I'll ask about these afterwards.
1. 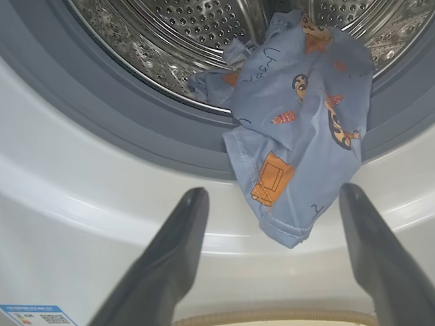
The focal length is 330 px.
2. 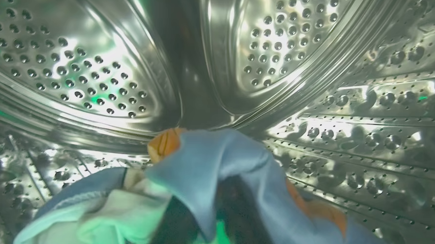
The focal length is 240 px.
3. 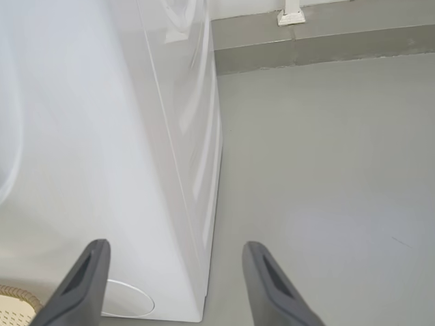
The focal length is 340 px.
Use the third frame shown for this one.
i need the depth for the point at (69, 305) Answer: 6.7cm
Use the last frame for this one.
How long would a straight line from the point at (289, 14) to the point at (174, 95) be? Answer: 77.3cm
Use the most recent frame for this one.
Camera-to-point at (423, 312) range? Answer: 43.0cm
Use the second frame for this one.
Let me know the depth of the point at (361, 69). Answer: 25.3cm
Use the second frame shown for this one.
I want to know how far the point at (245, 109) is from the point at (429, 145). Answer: 18.5cm
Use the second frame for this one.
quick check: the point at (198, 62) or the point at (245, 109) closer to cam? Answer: The point at (198, 62)
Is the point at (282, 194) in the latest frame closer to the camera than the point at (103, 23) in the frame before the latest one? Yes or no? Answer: No
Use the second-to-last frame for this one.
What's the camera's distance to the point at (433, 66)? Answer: 19.8cm
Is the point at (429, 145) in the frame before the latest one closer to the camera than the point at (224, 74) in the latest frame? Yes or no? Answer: Yes
